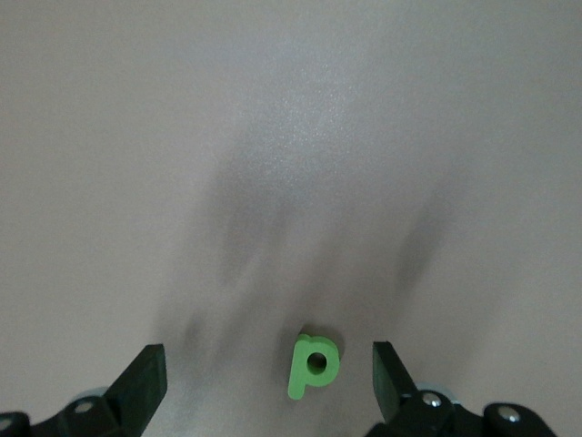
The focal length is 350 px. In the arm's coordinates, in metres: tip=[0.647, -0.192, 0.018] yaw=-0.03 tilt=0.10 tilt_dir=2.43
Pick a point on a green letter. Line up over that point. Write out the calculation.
Green letter: at (316, 354)
Spot straight below the gripper: (275, 331)
Offset right in the image: about 0.021 m
Offset up in the image: about -0.012 m
Image right, in the arm's axes = (cos(yaw), sin(yaw)) = (cos(-0.03), sin(-0.03)) = (1.000, -0.030)
Image up, in the arm's axes = (-sin(yaw), cos(yaw)) = (0.030, 1.000)
Move = offset right * image right + offset up * image up = 0.021 * (1.000, -0.030) + (-0.012) * (0.030, 1.000) = (0.021, -0.013) m
New position = tip + move = (0.647, -0.192) + (0.021, -0.013) = (0.668, -0.205) m
Length of the move = sqrt(0.021^2 + (-0.013)^2) = 0.025 m
Already lined up (within 0.02 m)? 0.025 >= 0.02, so no
